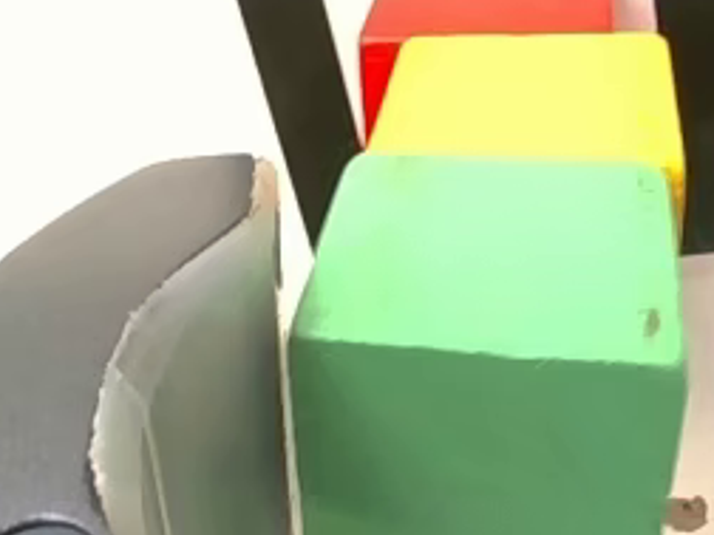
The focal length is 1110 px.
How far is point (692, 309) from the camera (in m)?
0.239
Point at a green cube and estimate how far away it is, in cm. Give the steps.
Position in the image: (485, 346)
Opposite edges: (291, 374), (685, 392)
Span in pixels = sqrt((685 - 291)^2 + (392 - 374)^2) = 394 px
Physical span ≈ 3.7 cm
Distance = focal length * physical span / span in pixels = 1110 * 3.7 / 394 = 10.4 cm
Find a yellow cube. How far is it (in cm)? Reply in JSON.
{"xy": [522, 97], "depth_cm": 15.3}
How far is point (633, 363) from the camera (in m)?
0.100
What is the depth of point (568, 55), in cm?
16.1
